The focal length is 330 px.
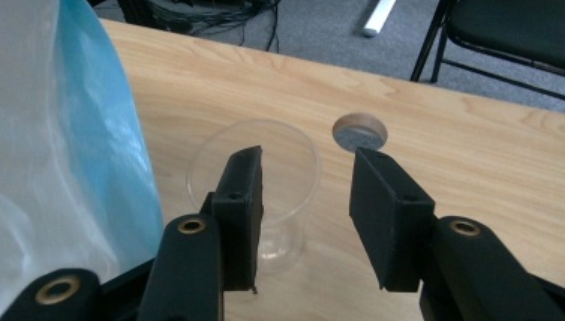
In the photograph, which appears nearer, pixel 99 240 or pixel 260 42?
pixel 99 240

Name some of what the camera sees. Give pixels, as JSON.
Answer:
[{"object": "clear plastic cup", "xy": [289, 183]}]

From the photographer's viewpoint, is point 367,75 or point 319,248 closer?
point 319,248

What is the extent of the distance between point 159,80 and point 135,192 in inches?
11.88

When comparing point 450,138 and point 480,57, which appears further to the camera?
point 480,57

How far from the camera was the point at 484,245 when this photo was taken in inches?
2.57

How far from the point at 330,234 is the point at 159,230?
16.6cm

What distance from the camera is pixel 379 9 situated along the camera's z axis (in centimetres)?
147.4

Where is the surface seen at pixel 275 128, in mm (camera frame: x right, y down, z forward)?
(-5, -19, 193)

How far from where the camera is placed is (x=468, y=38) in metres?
0.687

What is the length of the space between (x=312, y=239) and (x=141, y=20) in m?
1.487

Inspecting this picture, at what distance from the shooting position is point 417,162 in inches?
11.02

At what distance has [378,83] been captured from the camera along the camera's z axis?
0.344 metres

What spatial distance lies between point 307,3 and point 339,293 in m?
1.642

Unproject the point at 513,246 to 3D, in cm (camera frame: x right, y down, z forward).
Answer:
(16.3, 6.1, 23.2)

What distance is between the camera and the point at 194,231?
0.227ft

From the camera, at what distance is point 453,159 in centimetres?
28.0

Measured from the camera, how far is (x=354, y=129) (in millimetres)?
314
